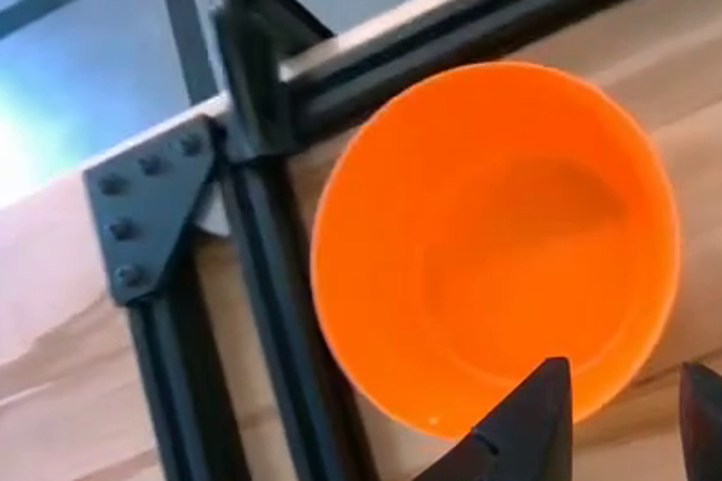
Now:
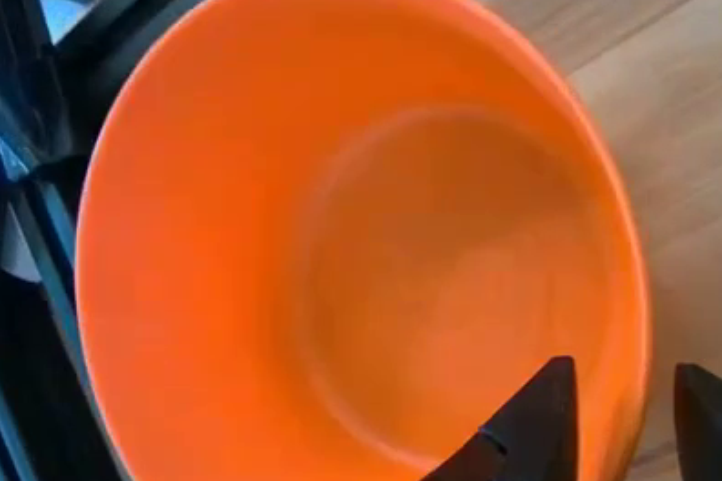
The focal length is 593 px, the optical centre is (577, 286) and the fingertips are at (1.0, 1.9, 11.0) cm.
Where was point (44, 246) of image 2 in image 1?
[238, 212]
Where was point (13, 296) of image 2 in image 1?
[198, 243]
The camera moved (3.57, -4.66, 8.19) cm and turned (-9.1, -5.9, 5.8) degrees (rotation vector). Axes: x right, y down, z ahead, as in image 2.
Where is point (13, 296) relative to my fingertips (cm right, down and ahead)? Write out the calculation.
Match in image 1: (198, 243)
Lens distortion: small
With the camera's turn undone = (198, 243) rotated by (9.1, 5.9, -5.8) degrees = (266, 186)
Disparity in x = 266 - 13 = 253 px
Pixels from centre = 266 - 577 = -311 px
Depth = (focal length · move right - pixels from centre · move ahead) / disparity = (593 · 3.57 - (-311) · 8.19) / 253 = (2117.01 - (-2547.09)) / 253 = 4664.1 / 253 = 18.4 cm
Right of the camera ≈ -17.7 cm
Down from the camera ≈ 0.3 cm
Offset = (right, down, depth) - fingertips = (-17.7, 0.3, 18.4) - (1.0, 1.9, 11.0) = (-18.7, -1.6, 7.4) cm
Between the fingers? no
